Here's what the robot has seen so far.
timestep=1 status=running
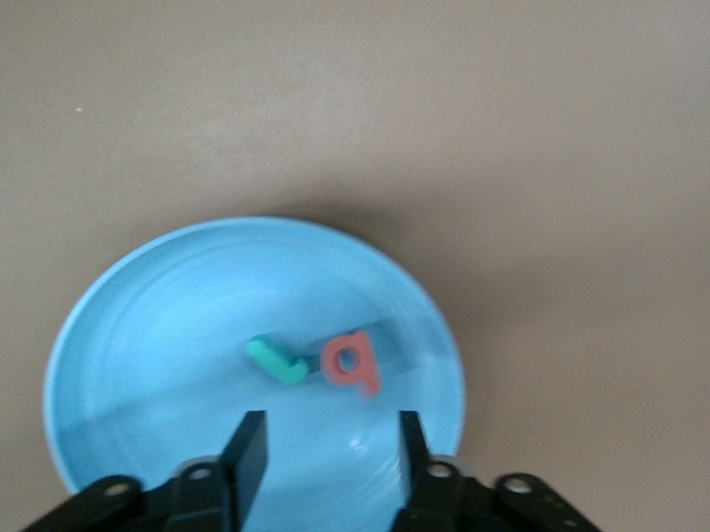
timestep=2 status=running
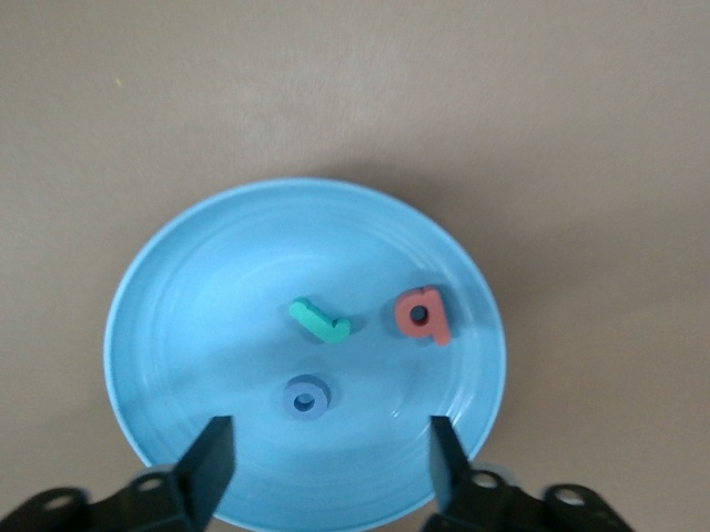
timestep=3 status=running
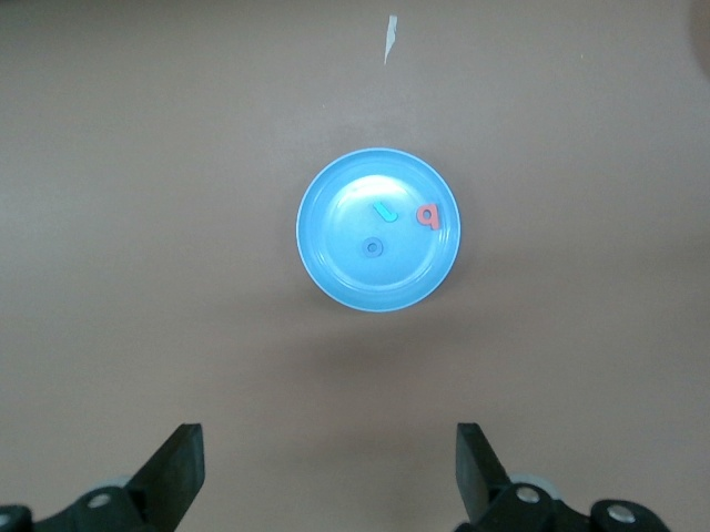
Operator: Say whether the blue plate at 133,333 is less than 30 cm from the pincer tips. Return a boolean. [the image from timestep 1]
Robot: true
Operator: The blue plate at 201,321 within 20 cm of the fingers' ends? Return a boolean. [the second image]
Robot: true
